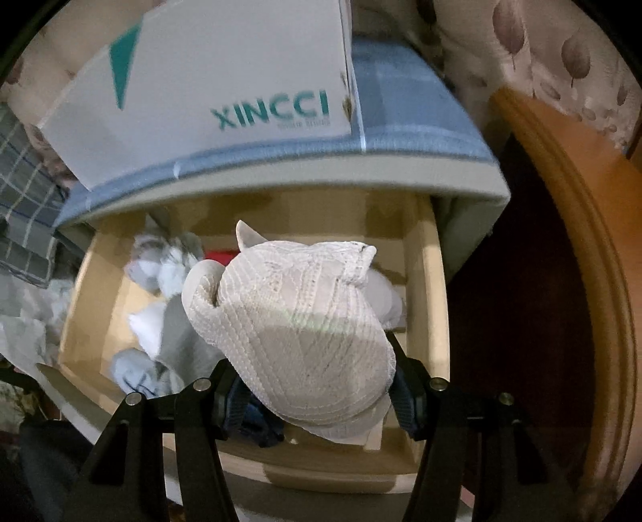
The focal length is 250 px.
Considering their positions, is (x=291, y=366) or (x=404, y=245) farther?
(x=404, y=245)

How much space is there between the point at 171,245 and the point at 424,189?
0.807ft

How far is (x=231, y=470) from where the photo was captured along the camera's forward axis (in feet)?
0.392

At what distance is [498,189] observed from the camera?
11.5cm

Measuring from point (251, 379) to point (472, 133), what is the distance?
0.642 feet

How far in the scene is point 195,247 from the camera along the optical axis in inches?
9.21

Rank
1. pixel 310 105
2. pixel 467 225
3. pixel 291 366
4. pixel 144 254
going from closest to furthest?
pixel 291 366 < pixel 310 105 < pixel 467 225 < pixel 144 254

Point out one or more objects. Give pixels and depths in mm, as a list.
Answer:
- cream knitted undergarment [297, 329]: 73 mm
- white shoe box [200, 92]: 104 mm
- open wooden drawer [425, 281]: 166 mm

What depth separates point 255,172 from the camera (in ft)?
0.447

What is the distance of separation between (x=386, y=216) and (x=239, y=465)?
279mm

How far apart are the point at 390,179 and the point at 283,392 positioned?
11.5 centimetres

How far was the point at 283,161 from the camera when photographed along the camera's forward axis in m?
0.136

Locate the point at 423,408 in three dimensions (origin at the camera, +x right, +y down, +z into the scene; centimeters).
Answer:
(3.3, 4.3, 6.6)

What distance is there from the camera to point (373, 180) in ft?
0.412

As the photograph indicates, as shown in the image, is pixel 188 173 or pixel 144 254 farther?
pixel 144 254

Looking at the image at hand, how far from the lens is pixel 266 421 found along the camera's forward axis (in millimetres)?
154

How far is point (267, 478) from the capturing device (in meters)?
0.117

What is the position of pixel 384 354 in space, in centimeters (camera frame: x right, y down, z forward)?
(2.3, 2.9, 8.3)
